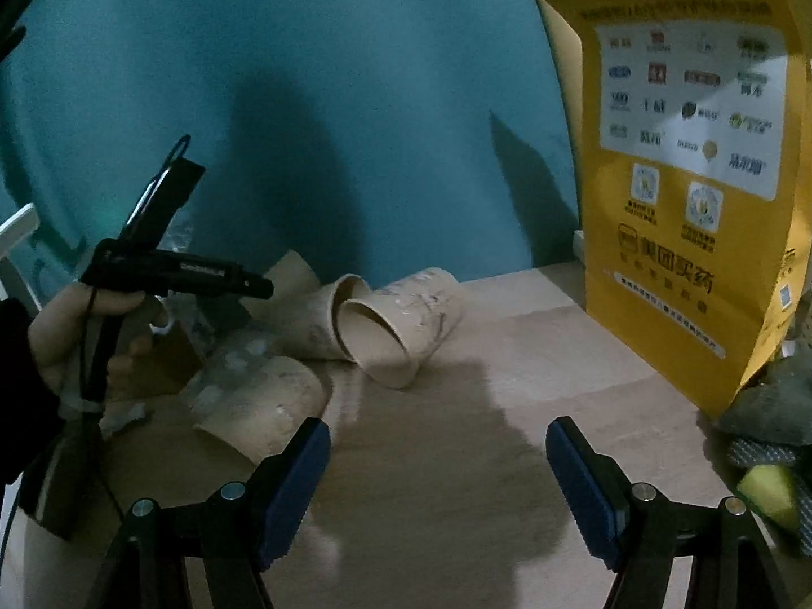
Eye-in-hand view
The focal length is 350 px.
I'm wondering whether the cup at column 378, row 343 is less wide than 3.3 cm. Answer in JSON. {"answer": false}
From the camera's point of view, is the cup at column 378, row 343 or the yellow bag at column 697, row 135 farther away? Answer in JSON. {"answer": "cup"}
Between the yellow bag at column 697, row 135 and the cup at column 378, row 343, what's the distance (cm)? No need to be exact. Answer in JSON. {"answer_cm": 26}
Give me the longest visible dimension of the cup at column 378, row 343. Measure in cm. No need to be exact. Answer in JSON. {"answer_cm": 10}
